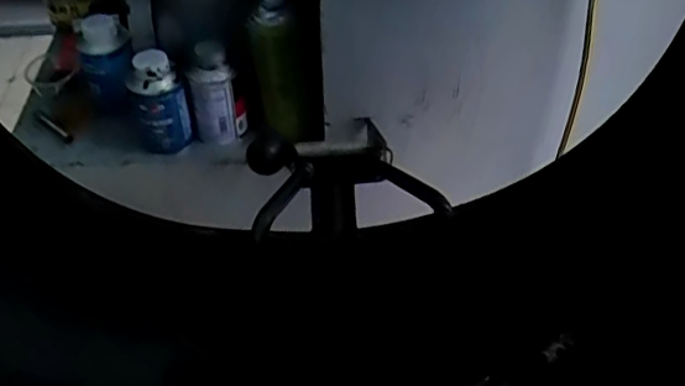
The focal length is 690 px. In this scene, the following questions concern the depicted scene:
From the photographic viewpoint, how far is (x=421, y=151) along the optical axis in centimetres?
79.1

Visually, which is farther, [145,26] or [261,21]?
[145,26]

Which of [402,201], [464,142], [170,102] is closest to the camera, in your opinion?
[402,201]

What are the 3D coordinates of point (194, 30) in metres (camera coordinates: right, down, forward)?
(-0.167, -0.184, 0.779)

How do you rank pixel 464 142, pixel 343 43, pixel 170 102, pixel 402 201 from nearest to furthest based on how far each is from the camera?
pixel 402 201 < pixel 343 43 < pixel 170 102 < pixel 464 142

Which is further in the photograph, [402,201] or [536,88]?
[536,88]

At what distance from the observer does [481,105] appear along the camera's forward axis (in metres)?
0.763

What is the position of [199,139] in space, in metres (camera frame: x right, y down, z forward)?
(-0.166, -0.062, 0.799)

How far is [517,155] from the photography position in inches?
33.21

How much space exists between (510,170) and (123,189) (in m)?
0.468

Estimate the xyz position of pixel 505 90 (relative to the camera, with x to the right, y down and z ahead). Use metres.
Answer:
(0.175, -0.110, 0.740)

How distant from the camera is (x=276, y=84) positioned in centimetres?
79.2

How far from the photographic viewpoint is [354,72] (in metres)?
0.708

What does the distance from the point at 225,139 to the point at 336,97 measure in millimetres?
151

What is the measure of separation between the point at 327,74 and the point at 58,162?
32.7 centimetres

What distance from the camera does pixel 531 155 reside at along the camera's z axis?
32.79 inches

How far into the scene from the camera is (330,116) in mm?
744

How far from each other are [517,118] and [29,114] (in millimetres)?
576

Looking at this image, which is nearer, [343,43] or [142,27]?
[343,43]

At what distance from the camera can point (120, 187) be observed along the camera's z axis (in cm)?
77.9

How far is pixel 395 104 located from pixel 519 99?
0.456 ft

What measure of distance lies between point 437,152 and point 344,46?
182 millimetres

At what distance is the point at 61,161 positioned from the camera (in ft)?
2.571
